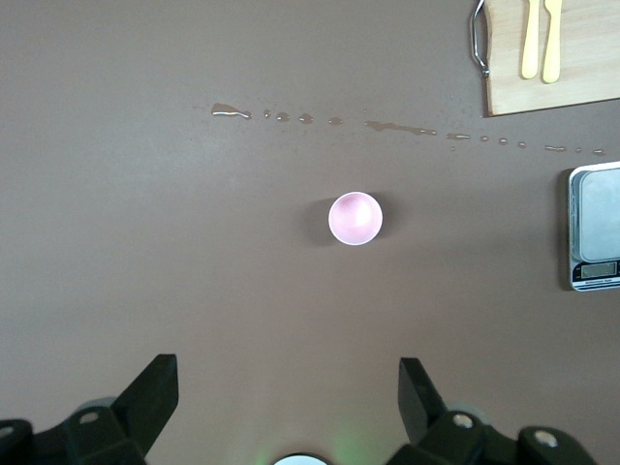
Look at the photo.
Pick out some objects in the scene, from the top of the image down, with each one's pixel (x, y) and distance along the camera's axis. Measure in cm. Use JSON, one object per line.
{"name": "wooden cutting board", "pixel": [590, 29], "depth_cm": 54.0}
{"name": "digital kitchen scale", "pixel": [594, 191], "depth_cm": 56.2}
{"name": "pink cup", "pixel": [355, 218], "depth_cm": 61.7}

